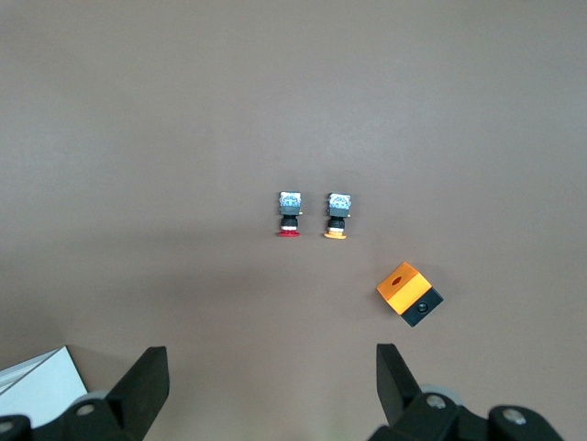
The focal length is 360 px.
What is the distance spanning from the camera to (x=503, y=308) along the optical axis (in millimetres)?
664

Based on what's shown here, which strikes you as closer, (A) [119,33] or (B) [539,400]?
(A) [119,33]

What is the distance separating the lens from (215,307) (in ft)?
2.142

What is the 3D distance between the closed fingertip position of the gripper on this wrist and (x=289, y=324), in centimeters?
51.4

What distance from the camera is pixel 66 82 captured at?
59.4 cm

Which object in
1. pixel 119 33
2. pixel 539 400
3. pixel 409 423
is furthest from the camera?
pixel 539 400

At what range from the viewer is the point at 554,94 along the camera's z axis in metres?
0.612

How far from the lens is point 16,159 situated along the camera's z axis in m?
0.608

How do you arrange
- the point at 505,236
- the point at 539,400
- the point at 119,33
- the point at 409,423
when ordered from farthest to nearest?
the point at 539,400
the point at 505,236
the point at 119,33
the point at 409,423

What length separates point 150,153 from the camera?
0.613 m

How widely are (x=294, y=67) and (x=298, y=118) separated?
8.4 centimetres

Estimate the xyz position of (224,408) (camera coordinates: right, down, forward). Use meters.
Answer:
(-0.138, 0.360, 0.681)

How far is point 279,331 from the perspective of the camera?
662 millimetres

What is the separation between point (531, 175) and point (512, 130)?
87 mm

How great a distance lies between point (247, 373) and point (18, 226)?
49.0cm

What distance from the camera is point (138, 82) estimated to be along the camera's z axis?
59.7 centimetres

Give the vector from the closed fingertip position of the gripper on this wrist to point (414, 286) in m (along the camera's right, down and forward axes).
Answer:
(0.204, 0.045, 0.414)

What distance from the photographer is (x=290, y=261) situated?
0.644m

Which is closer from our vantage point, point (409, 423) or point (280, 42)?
point (409, 423)

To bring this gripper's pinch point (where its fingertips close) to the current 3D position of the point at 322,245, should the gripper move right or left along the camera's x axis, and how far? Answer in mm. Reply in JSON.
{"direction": "right", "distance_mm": 59}

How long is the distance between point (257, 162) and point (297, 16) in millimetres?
249

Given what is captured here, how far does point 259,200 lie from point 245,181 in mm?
41

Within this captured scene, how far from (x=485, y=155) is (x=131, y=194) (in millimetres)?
629

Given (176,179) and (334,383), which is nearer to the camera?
(176,179)

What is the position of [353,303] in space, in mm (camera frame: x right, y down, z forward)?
(107, 151, 658)

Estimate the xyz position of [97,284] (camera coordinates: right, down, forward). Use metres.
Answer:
(-0.360, 0.113, 0.641)

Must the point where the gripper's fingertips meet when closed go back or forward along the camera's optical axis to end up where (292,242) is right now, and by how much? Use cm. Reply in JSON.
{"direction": "forward", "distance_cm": 47.6}
